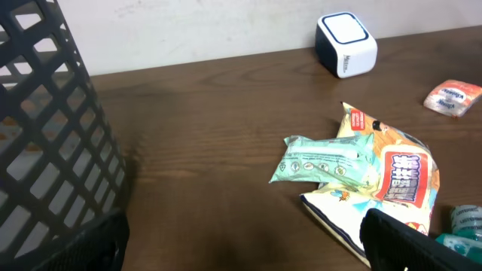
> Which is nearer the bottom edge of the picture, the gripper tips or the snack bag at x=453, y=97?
The gripper tips.
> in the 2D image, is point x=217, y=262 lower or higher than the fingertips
Lower.
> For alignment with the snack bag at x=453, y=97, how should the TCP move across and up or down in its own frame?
Right 32.0cm, then down 3.7cm.
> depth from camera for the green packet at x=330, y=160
Roughly 28.4cm.
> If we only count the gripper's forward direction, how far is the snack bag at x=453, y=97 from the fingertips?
Roughly 28.7cm.
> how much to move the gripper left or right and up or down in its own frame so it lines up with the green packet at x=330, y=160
Right 10.2cm, then down 7.9cm.
